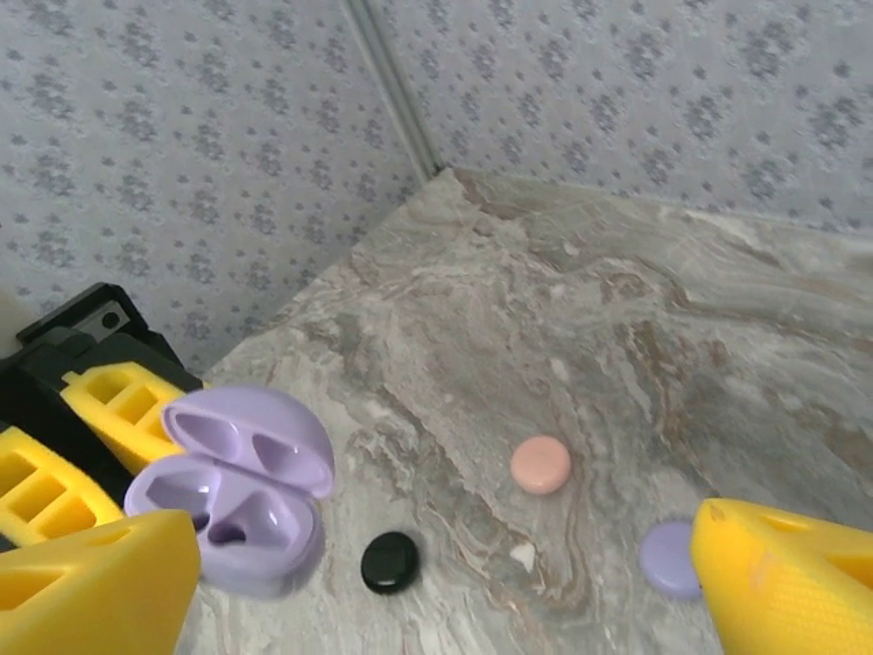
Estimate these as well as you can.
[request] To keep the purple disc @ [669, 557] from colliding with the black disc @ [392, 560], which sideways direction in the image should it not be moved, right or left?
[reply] Left.
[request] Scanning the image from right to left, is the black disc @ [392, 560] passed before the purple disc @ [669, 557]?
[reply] No.
